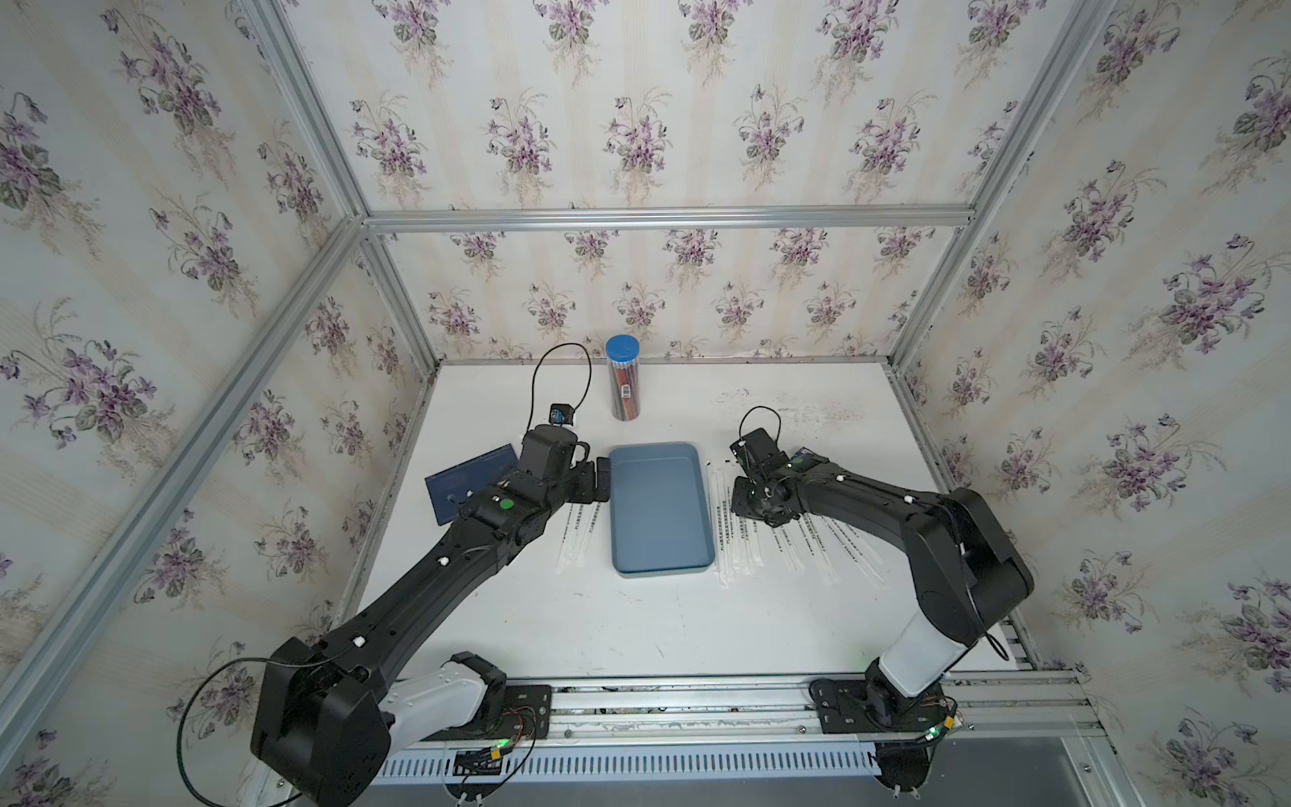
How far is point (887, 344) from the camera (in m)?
1.252
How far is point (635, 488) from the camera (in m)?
1.000
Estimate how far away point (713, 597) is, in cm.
86.9
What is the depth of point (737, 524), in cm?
94.8
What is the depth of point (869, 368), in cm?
125.7
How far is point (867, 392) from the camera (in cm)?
118.2
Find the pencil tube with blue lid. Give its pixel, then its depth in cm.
(623, 351), 97.8 cm
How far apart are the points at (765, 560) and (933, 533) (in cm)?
46.3
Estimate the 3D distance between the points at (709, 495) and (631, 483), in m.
0.161
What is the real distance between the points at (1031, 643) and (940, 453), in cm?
40.4
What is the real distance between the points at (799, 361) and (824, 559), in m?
0.536
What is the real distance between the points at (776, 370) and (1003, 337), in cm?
47.9
